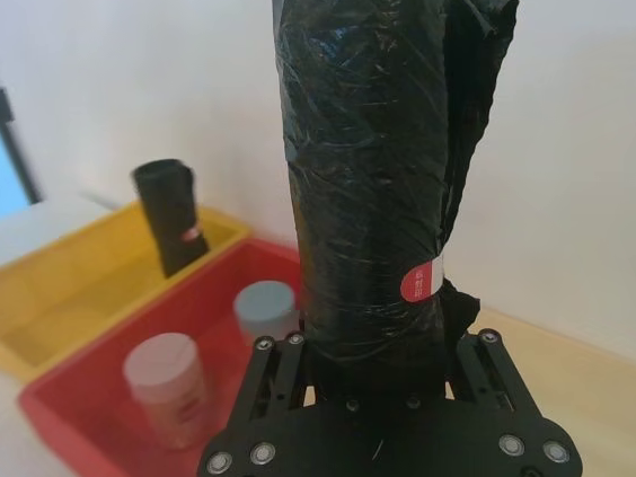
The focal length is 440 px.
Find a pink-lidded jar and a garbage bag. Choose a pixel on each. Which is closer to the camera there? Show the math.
Pink-lidded jar: at (162, 369), depth: about 31.2 cm
Garbage bag: at (162, 180), depth: about 40.1 cm
Depths: 31.2 < 40.1
Closer to the camera: pink-lidded jar
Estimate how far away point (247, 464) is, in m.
0.102
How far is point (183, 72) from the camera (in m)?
0.463
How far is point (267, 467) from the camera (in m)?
0.101
